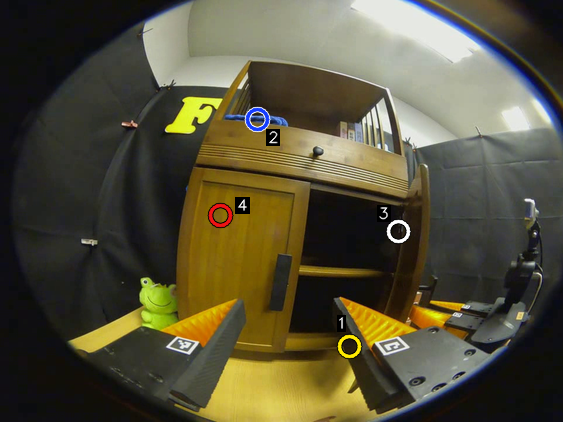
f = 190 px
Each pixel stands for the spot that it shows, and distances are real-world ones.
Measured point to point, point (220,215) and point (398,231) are four hundred eighty-six millimetres apart.
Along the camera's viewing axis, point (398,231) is four hundred sixty-seven millimetres out.
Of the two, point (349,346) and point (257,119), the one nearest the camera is point (349,346).
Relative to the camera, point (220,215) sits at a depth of four hundred fourteen millimetres.
